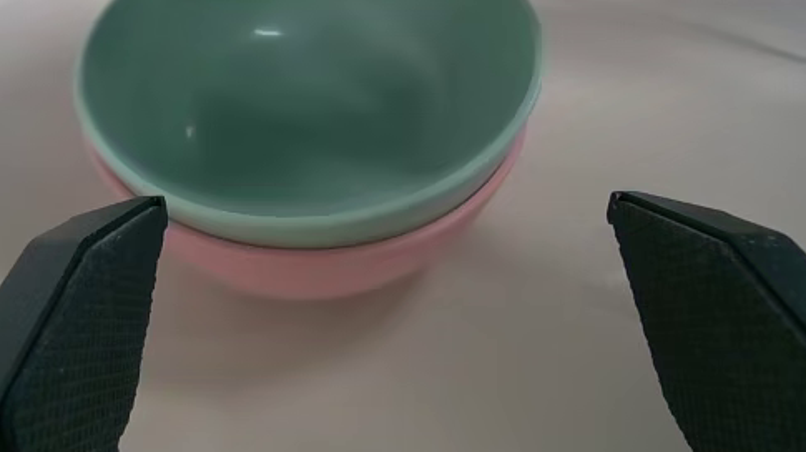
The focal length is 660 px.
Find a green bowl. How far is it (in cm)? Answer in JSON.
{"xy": [334, 107], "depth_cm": 25.2}
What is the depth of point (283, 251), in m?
0.161
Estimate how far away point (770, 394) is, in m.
0.066
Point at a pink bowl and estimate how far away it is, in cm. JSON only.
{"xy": [280, 273], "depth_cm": 17.1}
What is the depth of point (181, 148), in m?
0.234
